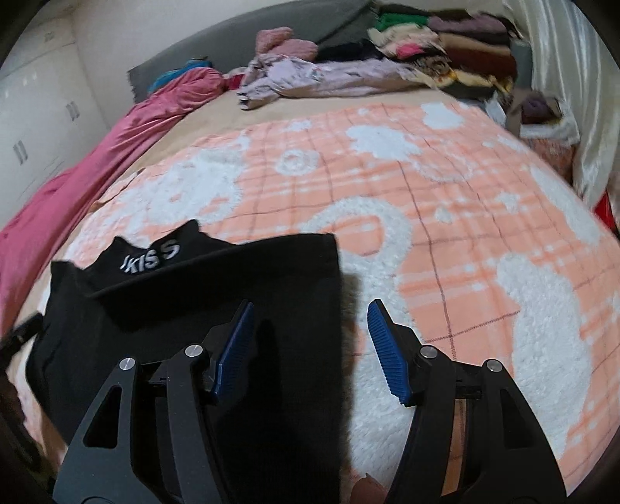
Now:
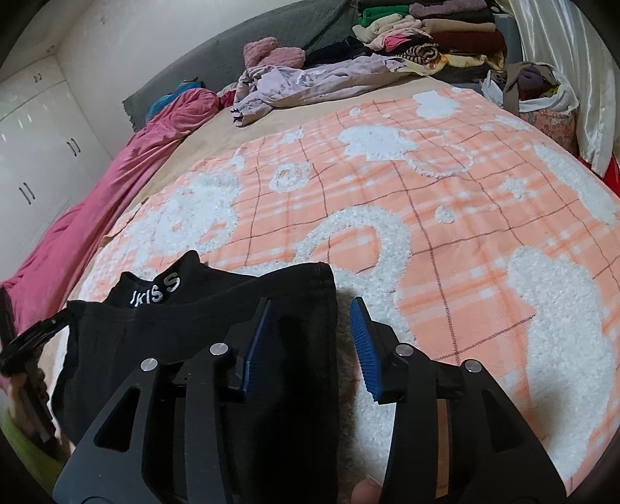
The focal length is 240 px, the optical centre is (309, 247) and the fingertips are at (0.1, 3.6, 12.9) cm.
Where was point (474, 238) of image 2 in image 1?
[469, 239]
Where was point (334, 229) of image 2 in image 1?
[339, 215]
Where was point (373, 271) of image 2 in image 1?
[377, 256]
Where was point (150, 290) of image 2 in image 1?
[144, 255]
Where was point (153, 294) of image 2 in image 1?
[148, 260]
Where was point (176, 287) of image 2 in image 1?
[173, 254]
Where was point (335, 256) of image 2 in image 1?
[340, 239]
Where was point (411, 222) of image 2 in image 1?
[412, 217]
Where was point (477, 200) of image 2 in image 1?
[473, 207]
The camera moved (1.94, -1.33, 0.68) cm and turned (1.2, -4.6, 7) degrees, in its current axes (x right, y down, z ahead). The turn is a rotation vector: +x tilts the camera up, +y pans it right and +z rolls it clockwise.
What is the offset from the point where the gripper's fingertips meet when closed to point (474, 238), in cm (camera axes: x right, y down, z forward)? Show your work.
In image 1: (469, 239)
Lens distortion: significant, but it mostly cancels in the depth
Corrected for the turn = (469, 239) rotated by (-1.2, 4.6, -7) degrees = (496, 222)
Shift in x = 496 - 474 = 22 px
Pixels from centre = 496 - 309 = 187 px
Depth = (focal length × move right - pixels from centre × move ahead) / shift = (240 × 1.94 - 187 × 0.68) / 22 = (465.6 - 127.16) / 22 = 338.44 / 22 = 15.4 cm
Right of the camera ≈ 12.8 cm
Down from the camera ≈ -0.7 cm
From the fingertips = (right, down, depth) - fingertips = (12.8, -0.7, 15.4) - (0.1, 3.6, 12.9) = (12.7, -4.3, 2.5) cm
Would the fingertips close on that exact spot? no
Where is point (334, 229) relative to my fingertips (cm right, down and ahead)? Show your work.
In image 1: (339, 215)
Lens distortion: small
Corrected for the turn = (339, 215) rotated by (-1.2, 4.6, -7) degrees = (355, 215)
Shift in x = 355 - 334 = 21 px
Pixels from centre = 355 - 309 = 46 px
Depth = (focal length × move right - pixels from centre × move ahead) / shift = (240 × 1.94 - 46 × 0.68) / 21 = (465.6 - 31.28) / 21 = 434.32 / 21 = 20.7 cm
Right of the camera = (x - centre x) × depth / focal length = (334 - 309) × 20.7 / 240 = 2.2 cm
Down from the camera = (y - centre y) × depth / focal length = (229 - 247) × 20.7 / 240 = -1.6 cm
From the fingertips = (right, down, depth) - fingertips = (2.2, -1.6, 20.7) - (0.1, 3.6, 12.9) = (2.1, -5.2, 7.8) cm
Would the fingertips close on that exact spot? no
